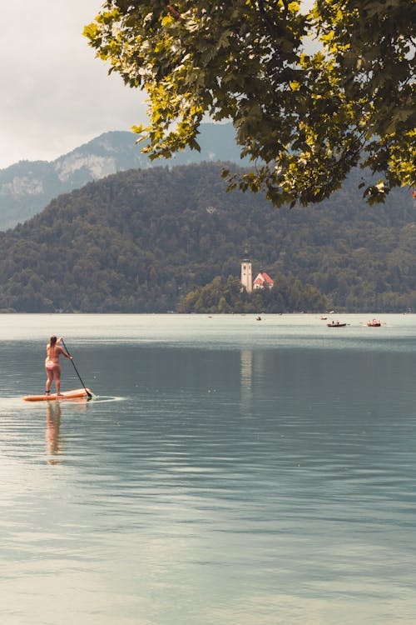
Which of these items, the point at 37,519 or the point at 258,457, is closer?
the point at 37,519

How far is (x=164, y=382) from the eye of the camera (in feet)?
220

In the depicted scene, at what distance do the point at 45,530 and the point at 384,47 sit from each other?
10.9m

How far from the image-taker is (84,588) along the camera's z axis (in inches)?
589

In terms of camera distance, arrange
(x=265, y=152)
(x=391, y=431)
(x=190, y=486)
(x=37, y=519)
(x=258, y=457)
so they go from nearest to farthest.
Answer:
1. (x=265, y=152)
2. (x=37, y=519)
3. (x=190, y=486)
4. (x=258, y=457)
5. (x=391, y=431)

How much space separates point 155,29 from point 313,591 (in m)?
8.98

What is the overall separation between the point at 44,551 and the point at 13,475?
8990 mm

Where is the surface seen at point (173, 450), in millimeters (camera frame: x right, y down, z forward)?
(-1090, 4346, 32062)

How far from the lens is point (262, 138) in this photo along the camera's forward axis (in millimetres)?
15508

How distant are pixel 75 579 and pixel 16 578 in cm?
92

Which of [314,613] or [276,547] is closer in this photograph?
[314,613]

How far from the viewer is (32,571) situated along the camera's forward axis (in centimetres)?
1596

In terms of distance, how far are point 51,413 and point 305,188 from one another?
2523 centimetres

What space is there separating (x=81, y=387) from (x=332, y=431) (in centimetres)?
2842

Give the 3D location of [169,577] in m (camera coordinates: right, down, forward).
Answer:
(-0.60, 4.08, 15.68)

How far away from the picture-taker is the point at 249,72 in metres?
14.1

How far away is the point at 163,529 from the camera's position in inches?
756

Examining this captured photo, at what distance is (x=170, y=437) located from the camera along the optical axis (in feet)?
117

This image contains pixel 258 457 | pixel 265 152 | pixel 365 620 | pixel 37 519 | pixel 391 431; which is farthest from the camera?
pixel 391 431

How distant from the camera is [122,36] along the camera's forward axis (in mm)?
18375

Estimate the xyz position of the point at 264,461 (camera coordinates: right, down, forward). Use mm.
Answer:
(1646, 4288, 29328)

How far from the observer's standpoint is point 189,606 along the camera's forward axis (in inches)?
555

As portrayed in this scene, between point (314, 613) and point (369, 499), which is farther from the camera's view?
point (369, 499)
